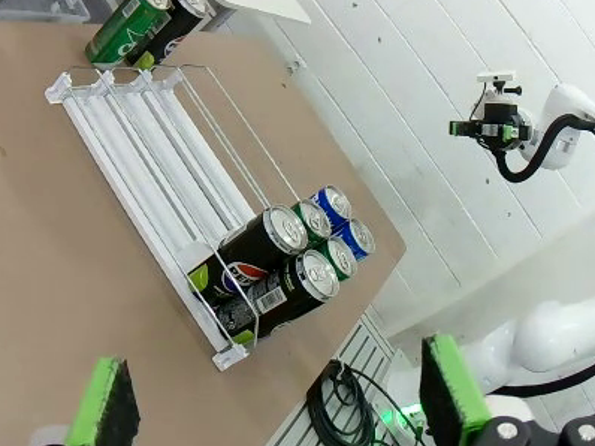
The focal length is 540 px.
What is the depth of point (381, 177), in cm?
218.8
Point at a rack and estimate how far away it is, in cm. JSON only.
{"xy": [153, 150], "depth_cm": 67.8}
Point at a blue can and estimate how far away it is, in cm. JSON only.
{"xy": [332, 199], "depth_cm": 66.9}
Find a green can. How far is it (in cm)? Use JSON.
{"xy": [332, 247], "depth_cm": 60.4}
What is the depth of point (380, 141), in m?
2.166
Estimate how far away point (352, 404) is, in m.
0.943
